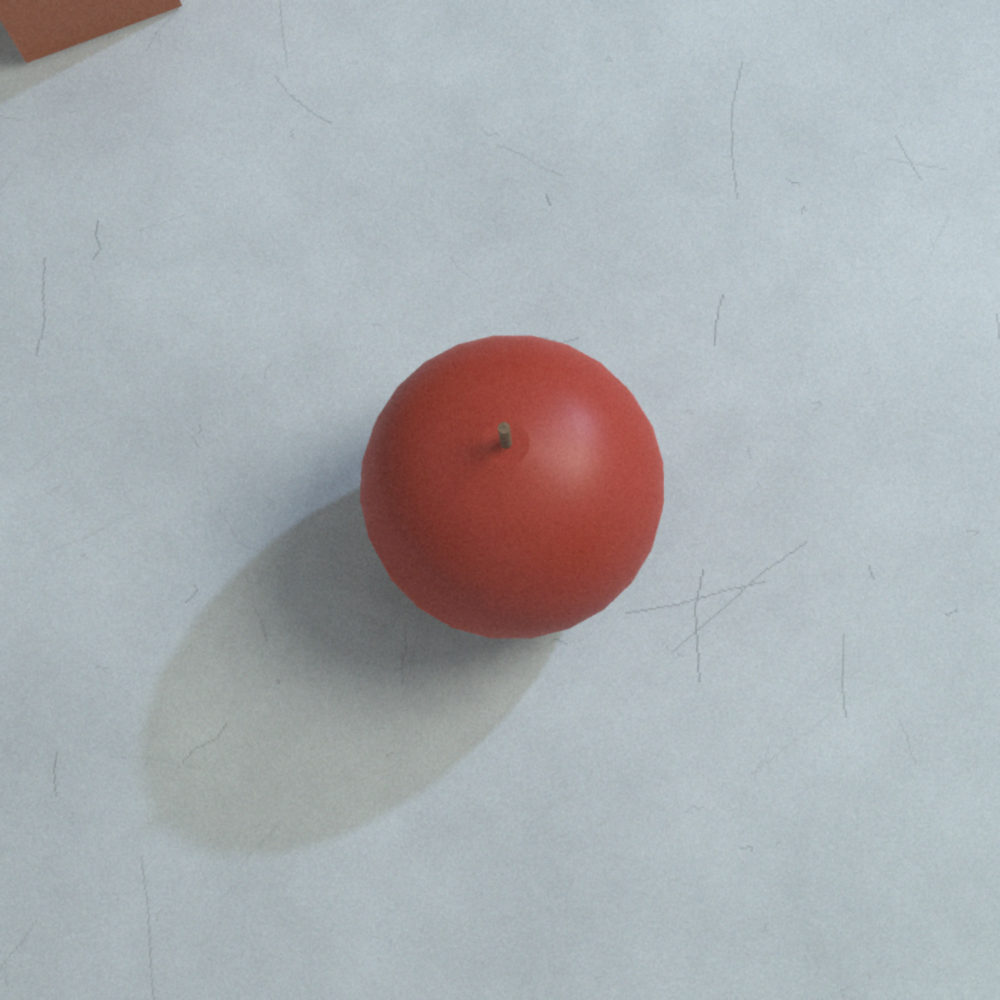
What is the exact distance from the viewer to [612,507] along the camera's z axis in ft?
1.123

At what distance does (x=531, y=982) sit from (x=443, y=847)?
1.46 inches

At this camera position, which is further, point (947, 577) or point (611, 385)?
point (947, 577)

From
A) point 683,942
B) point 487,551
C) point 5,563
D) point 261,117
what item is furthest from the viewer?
point 261,117

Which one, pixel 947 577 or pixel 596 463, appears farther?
pixel 947 577

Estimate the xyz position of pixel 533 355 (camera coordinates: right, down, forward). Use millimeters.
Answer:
(7, -32, 351)

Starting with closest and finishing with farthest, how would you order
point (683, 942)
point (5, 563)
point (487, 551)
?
point (487, 551) < point (683, 942) < point (5, 563)

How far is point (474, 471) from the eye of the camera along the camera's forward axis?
337mm

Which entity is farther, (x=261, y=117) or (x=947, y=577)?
(x=261, y=117)

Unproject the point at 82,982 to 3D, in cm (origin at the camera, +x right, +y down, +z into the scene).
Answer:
(-9.8, 11.4, 37.4)

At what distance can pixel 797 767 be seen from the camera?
1.246 ft

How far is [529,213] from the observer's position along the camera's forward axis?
42.4 cm

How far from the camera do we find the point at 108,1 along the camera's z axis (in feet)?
1.420

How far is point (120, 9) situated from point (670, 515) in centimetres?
20.6

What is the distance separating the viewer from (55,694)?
1.291 feet

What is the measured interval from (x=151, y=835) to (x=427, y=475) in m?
0.118

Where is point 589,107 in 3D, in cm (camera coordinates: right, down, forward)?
(2.4, -10.7, 43.2)

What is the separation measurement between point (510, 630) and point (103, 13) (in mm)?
214

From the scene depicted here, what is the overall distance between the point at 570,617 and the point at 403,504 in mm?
46

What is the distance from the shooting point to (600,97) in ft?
1.420

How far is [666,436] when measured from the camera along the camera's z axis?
405 millimetres

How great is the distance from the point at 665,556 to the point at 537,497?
0.070 meters

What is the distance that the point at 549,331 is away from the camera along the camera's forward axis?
16.31 inches
